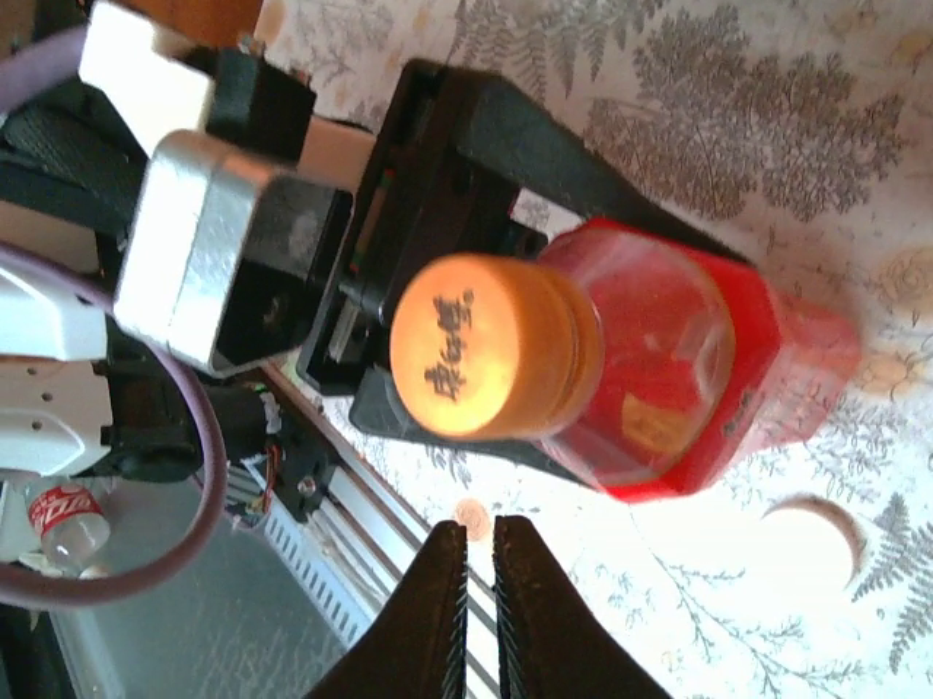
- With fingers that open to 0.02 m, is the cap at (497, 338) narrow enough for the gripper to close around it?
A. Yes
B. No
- B.
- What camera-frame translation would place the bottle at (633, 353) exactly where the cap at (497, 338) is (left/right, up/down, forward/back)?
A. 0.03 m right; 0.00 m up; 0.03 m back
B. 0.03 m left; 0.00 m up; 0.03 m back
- B.
